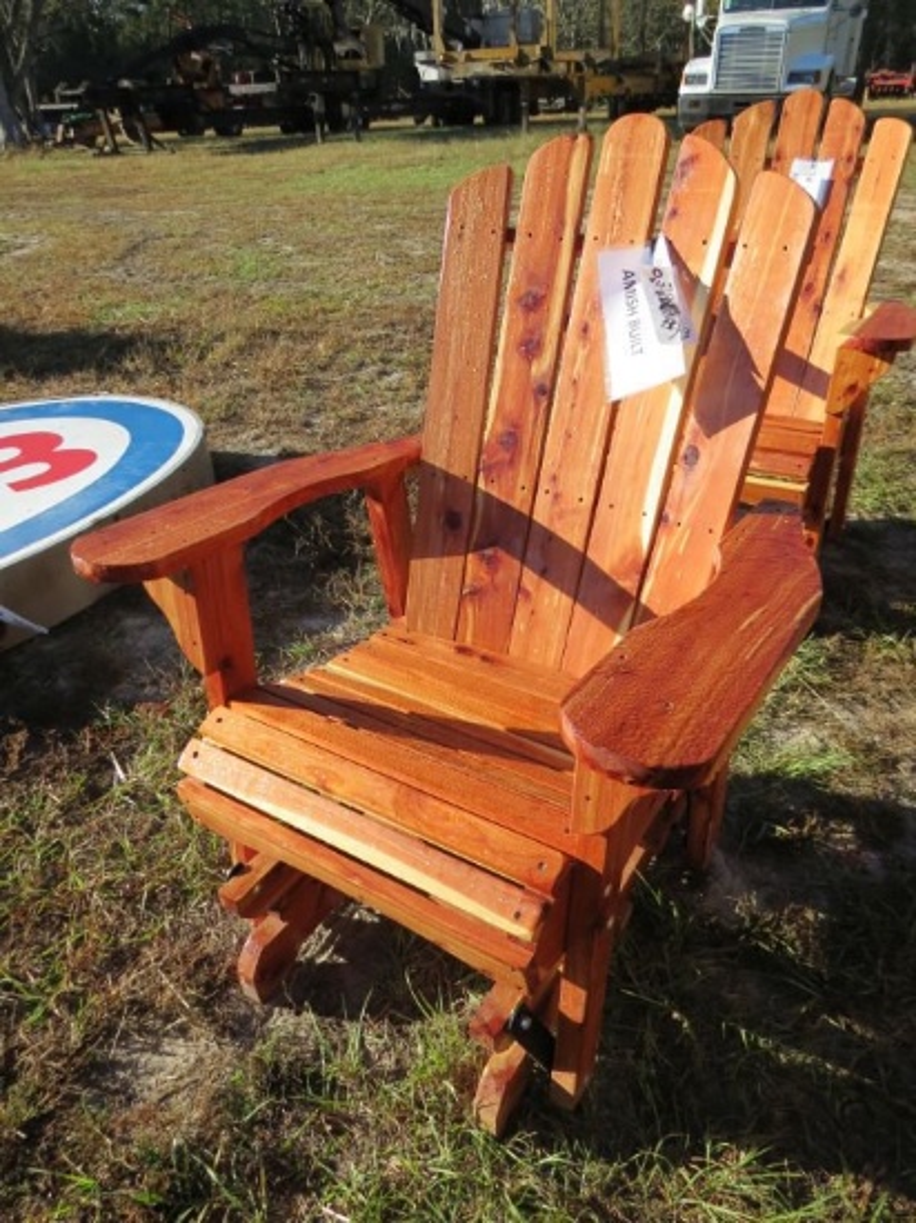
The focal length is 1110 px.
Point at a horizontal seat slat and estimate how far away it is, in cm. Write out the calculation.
Location: (370, 886)
Edge pixels: (178, 788), (543, 970)
Size in the image = sqrt((543 - 178)^2 + (970 - 788)^2) = 408 px
Actual size: about 45.6 cm
Distance = focal length * actual size / size in the image = 1110 * 45.6 / 408 = 124.1 cm
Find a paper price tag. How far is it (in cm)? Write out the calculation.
Location: (641, 319)
Edge pixels: (639, 247), (645, 390)
Size in the image = sqrt((645 - 639)^2 + (390 - 247)^2) = 143 px
Actual size: about 19.4 cm
Distance = focal length * actual size / size in the image = 1110 * 19.4 / 143 = 150.6 cm
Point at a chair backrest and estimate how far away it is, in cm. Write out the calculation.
Location: (545, 414)
Edge pixels: (510, 650), (661, 125)
Size in the image = sqrt((661 - 510)^2 + (650 - 125)^2) = 546 px
Actual size: about 79.2 cm
Distance = focal length * actual size / size in the image = 1110 * 79.2 / 546 = 161.0 cm
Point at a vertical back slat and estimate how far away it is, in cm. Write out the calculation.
Location: (585, 396)
Edge pixels: (532, 659), (639, 116)
Size in the image = sqrt((639 - 532)^2 + (659 - 116)^2) = 553 px
Actual size: about 80.2 cm
Distance = focal length * actual size / size in the image = 1110 * 80.2 / 553 = 161.0 cm
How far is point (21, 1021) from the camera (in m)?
1.507
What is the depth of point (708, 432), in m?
1.487
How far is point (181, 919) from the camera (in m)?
1.648
